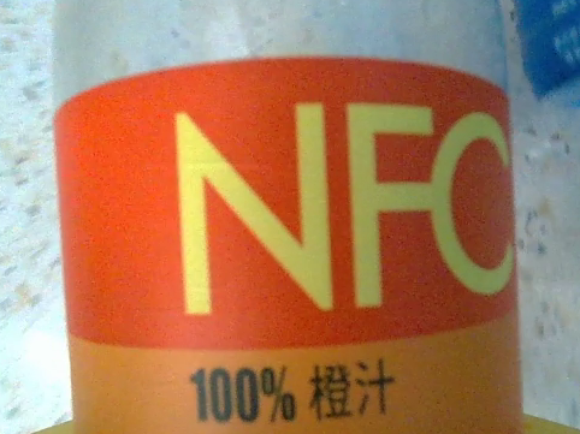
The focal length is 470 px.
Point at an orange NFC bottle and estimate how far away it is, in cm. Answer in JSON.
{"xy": [284, 148], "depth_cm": 4.5}
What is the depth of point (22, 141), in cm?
12.2
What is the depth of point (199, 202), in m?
0.05
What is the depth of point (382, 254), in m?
0.05
